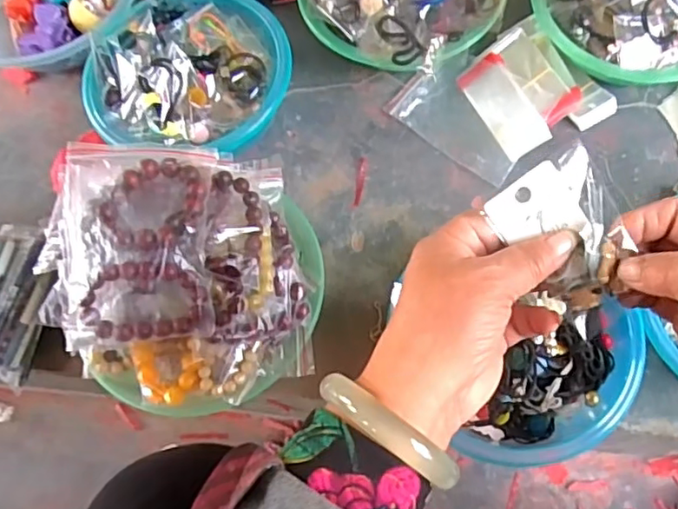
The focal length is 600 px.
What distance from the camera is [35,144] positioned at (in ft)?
2.50

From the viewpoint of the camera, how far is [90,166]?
51.7 centimetres

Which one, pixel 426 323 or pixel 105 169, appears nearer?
pixel 426 323

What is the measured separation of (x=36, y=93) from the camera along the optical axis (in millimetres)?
792

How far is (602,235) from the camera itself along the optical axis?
0.28m

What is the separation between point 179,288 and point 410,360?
0.28 metres

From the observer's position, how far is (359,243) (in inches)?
25.81

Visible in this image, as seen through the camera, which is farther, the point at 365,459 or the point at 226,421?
the point at 226,421

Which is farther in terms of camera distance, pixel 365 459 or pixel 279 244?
pixel 279 244

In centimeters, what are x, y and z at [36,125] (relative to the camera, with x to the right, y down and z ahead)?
(-36.5, -15.7, 77.4)

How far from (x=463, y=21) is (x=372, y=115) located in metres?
0.15

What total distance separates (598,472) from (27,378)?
65.1cm

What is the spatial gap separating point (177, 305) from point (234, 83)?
0.28 metres

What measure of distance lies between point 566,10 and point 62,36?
600mm

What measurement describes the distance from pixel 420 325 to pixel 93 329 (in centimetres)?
32.2

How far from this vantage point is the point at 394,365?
261mm

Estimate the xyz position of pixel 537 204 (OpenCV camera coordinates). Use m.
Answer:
(0.100, -0.025, 0.295)

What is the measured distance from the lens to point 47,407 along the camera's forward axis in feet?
2.74

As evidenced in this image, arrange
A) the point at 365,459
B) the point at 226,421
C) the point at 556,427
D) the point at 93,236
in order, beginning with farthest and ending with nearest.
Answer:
the point at 226,421 > the point at 556,427 > the point at 93,236 > the point at 365,459

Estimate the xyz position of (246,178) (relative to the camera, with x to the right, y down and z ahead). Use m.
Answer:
(-0.080, -0.067, 0.542)

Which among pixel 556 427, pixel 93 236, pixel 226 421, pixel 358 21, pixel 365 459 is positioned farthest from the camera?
pixel 226 421

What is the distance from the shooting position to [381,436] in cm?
24.9

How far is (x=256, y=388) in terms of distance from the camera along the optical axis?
1.776 ft
